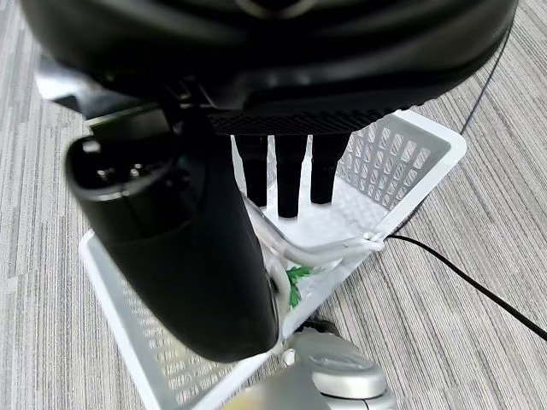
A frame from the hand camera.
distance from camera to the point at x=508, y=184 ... 0.601 m
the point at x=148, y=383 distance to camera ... 0.298 m
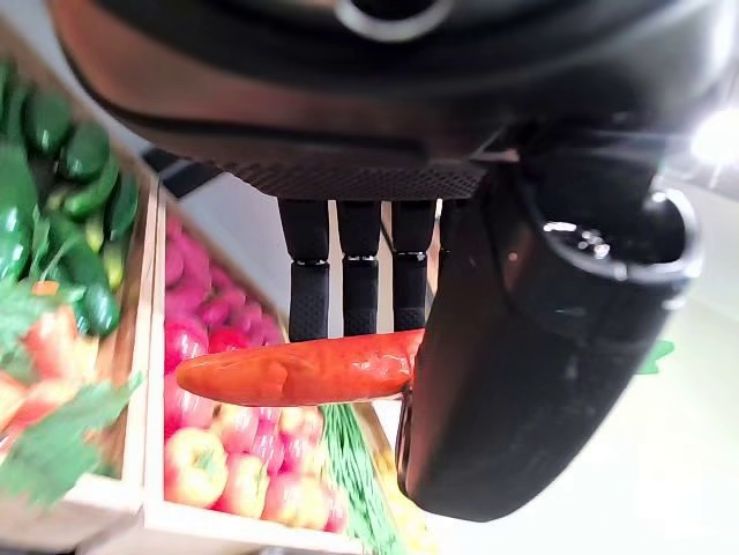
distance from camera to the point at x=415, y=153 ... 0.056 m
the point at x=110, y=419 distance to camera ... 0.260 m
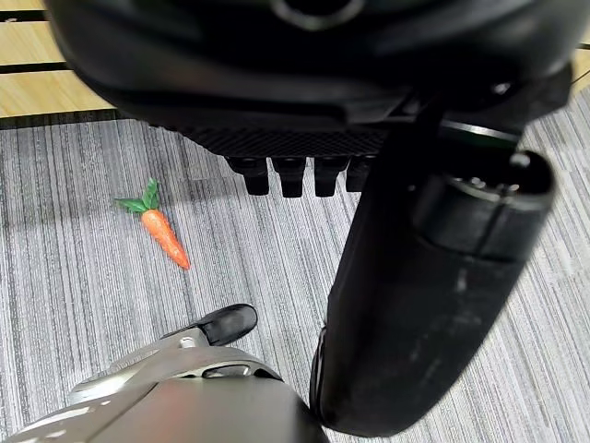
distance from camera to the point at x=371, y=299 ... 0.063 m
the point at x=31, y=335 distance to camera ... 0.498 m
